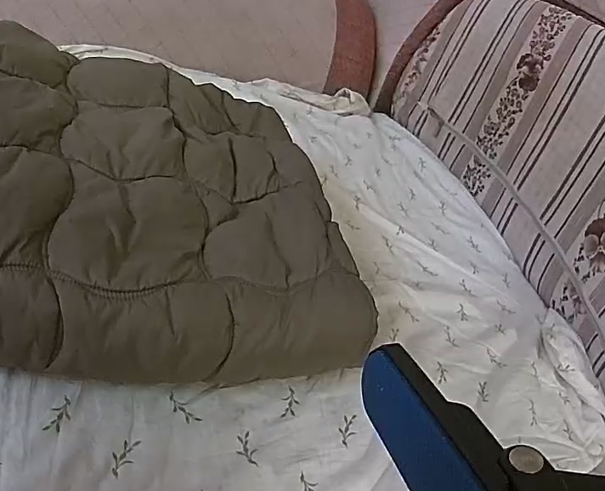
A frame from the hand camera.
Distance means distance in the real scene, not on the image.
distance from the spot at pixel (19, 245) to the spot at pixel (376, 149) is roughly 0.604 m
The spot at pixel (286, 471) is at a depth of 0.320 m.
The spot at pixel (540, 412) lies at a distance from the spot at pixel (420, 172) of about 0.427 m.
